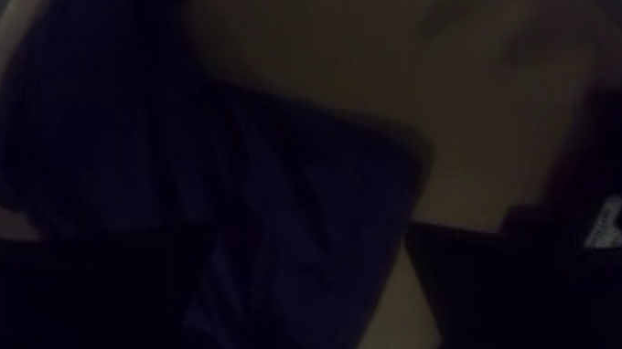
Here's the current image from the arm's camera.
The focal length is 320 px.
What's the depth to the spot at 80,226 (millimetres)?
approx. 249 mm
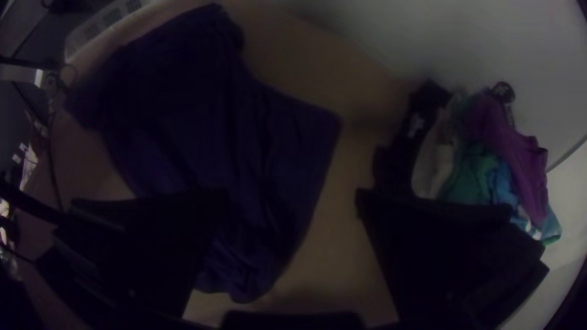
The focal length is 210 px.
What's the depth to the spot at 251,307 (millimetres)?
approx. 202 mm
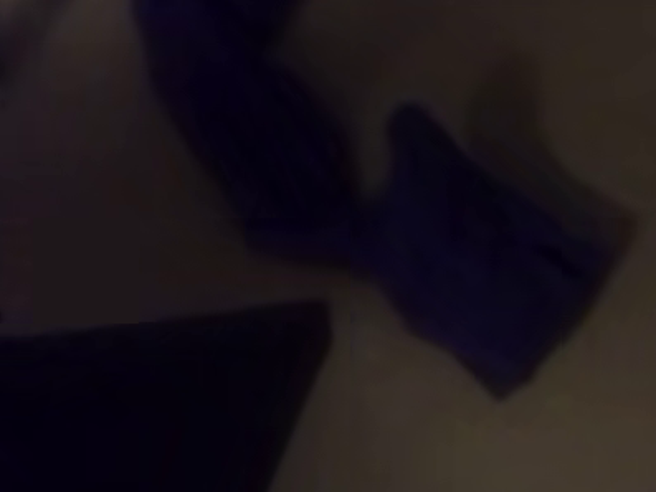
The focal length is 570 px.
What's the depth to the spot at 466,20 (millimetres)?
approx. 364 mm
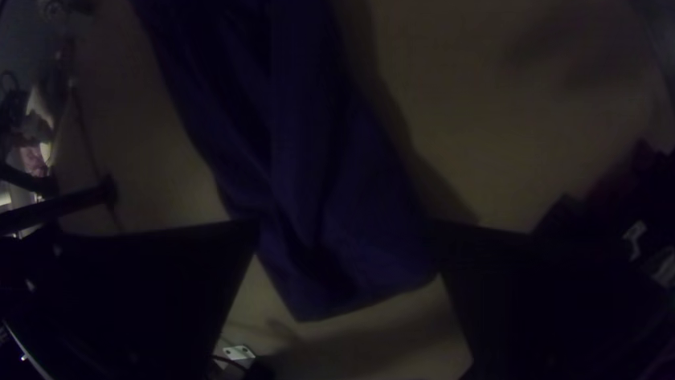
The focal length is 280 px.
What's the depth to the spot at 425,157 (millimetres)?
approx. 219 mm
